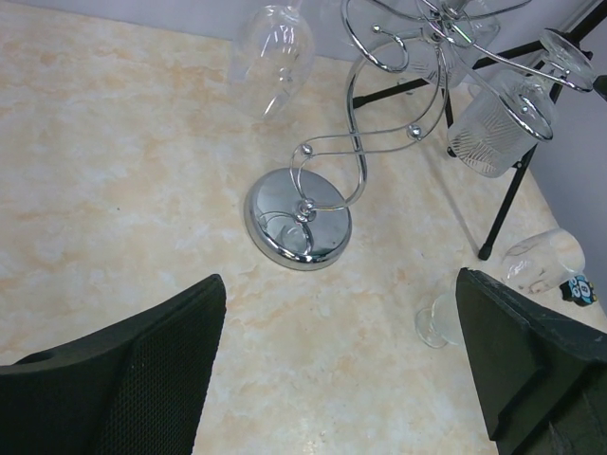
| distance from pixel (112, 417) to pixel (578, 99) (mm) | 992 |
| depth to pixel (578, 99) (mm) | 798 |
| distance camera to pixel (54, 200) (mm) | 460 |
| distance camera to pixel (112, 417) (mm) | 77 |
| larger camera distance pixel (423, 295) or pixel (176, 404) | pixel (423, 295) |
